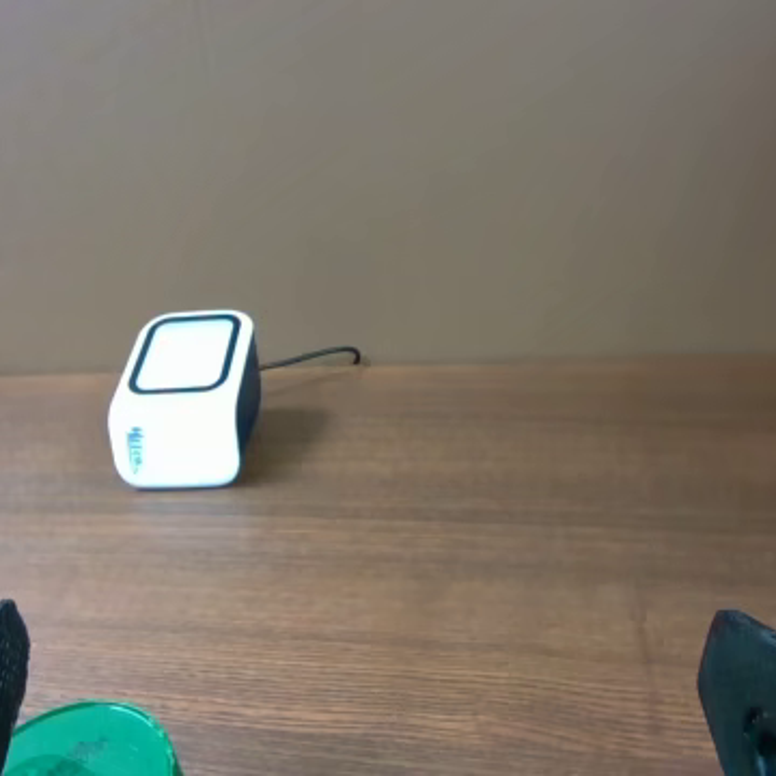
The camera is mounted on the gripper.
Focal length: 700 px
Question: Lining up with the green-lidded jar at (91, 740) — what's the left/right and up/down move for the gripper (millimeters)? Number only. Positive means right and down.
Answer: -82, 112

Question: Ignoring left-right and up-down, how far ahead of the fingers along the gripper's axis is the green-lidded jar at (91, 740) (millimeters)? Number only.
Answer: 73

